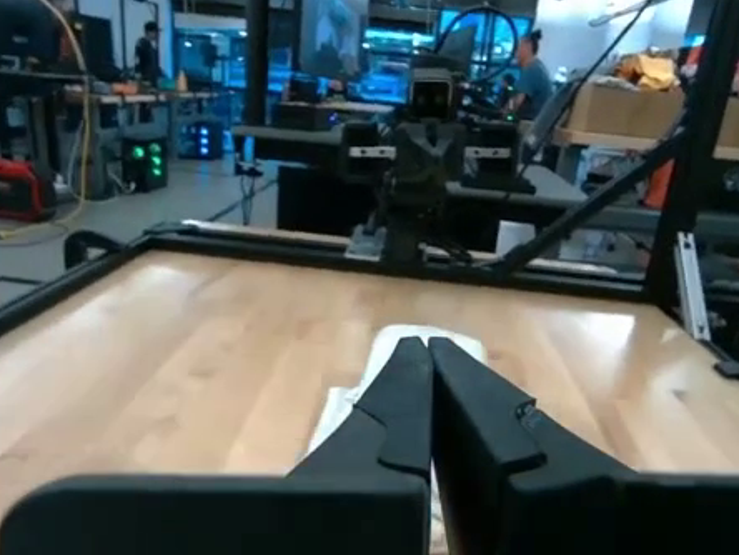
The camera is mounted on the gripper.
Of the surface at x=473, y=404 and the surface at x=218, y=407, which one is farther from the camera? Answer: surface at x=218, y=407
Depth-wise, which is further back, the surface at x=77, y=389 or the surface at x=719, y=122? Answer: surface at x=719, y=122
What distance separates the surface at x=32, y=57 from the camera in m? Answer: 3.822
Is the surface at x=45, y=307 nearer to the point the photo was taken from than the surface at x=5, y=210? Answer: yes
